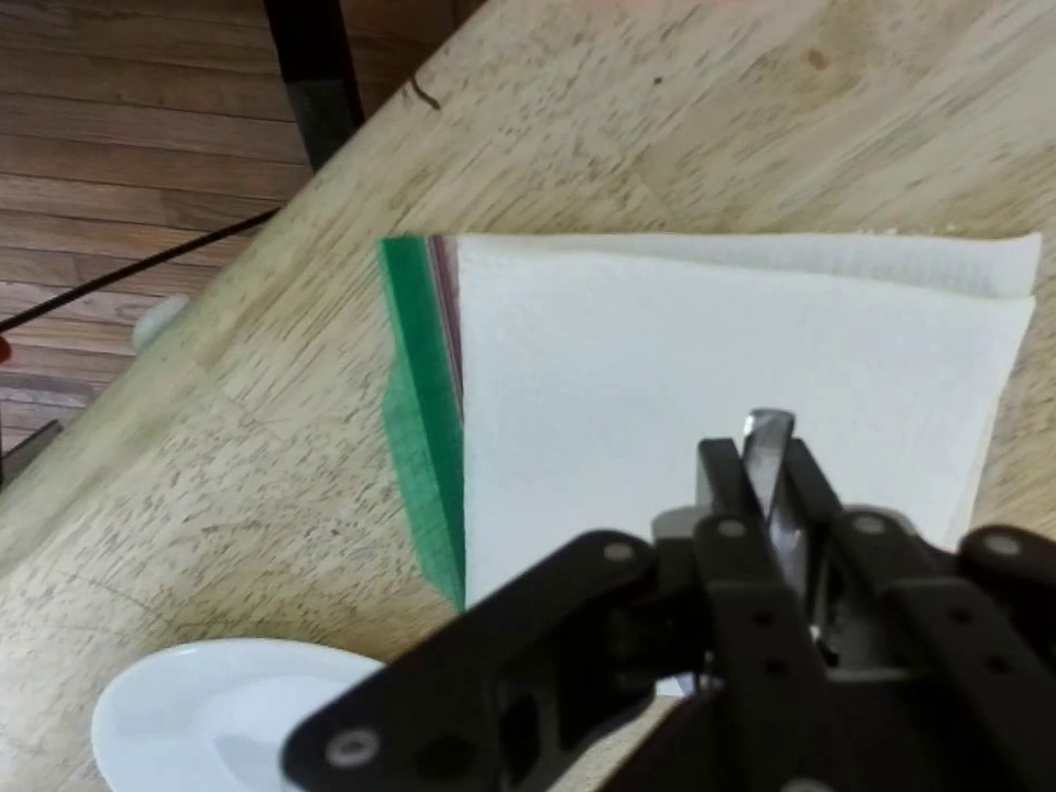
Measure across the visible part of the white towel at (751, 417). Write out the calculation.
Actual size ≈ 14.6 cm
Edge pixels: (464, 419), (993, 416)
Apparent size = sqrt((993 - 464)^2 + (419 - 416)^2) = 529 px
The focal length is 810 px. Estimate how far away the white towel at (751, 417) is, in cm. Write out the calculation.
Distance = focal length * actual size / apparent size = 810 * 14.6 / 529 = 22.4 cm
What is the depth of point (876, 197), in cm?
19.5
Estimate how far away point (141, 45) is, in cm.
108.9
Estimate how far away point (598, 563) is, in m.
0.116
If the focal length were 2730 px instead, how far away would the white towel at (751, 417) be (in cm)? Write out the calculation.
Distance = focal length * actual size / apparent size = 2730 * 14.6 / 529 = 75.3 cm
